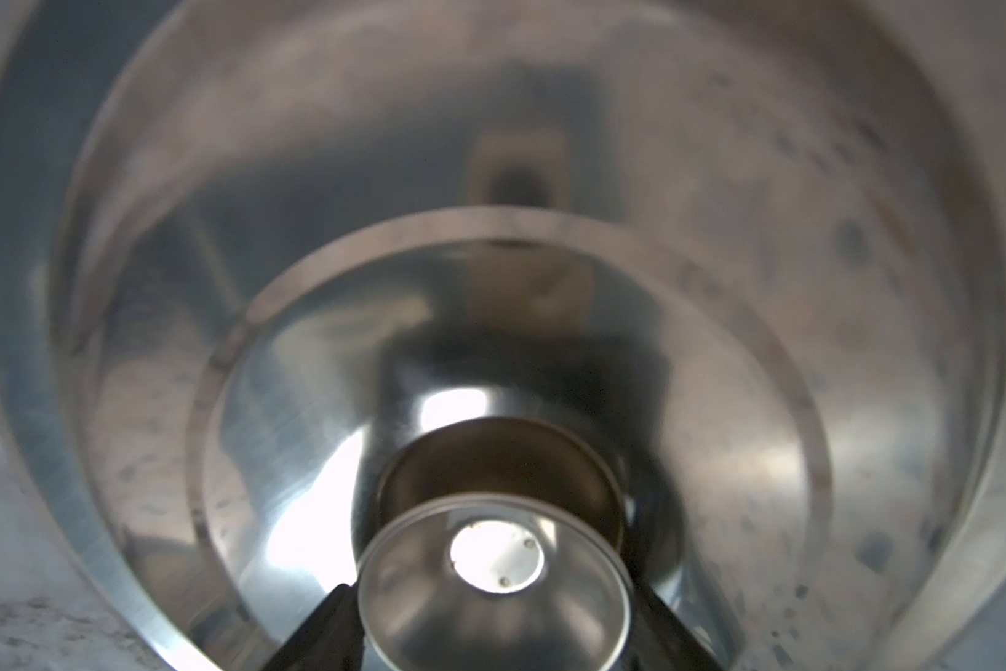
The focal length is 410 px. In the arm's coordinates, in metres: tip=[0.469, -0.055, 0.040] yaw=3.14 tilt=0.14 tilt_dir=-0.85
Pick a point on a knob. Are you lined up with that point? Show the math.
Knob: at (493, 633)
Going straight down, the gripper lands at: (496, 596)
Offset right in the image ≈ 0.000 m
Offset up in the image ≈ -0.008 m
Image right, in the arm's axes = (cos(yaw), sin(yaw)) = (cos(3.14), sin(3.14)) = (-1.000, 0.002)
Image up, in the arm's axes = (-sin(yaw), cos(yaw)) = (-0.002, -1.000)
Move = offset right · image right + offset up · image up = 0.000 · (-1.000, 0.002) + (-0.008) · (-0.002, -1.000) = (0.000, 0.008) m
Target = tip + move = (0.469, -0.055) + (0.000, 0.008) = (0.469, -0.047) m
Distance to move = √(0.000² + 0.008²) = 0.008 m
Lined up (within 0.02 m)? 0.008 < 0.02, so yes
